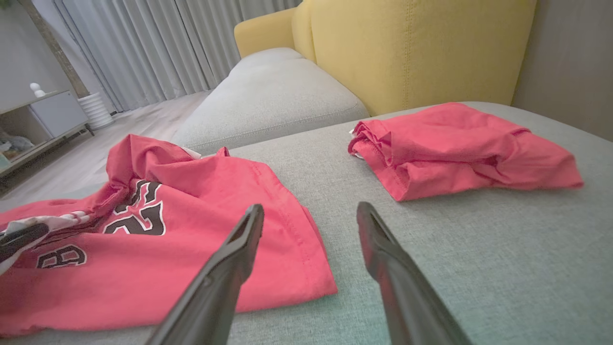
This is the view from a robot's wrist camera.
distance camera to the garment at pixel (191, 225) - 21.8 cm
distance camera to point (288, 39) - 240.9 cm
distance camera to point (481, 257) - 15.5 cm
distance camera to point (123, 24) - 280.7 cm
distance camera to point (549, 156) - 17.6 cm
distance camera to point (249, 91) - 78.9 cm
